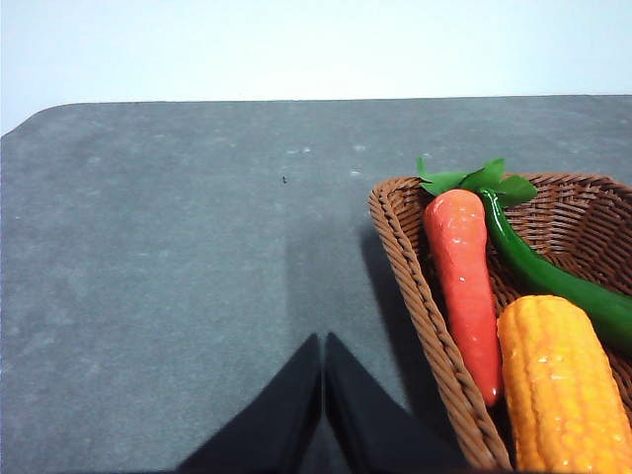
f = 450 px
What's the distance from my viewpoint to the surface at column 342, row 138, in inches? Roughly is fine. Just the number. -> 23
Depth estimate for the carrot, please. I need it in inches. Roughly is fine. Just the number. -> 11
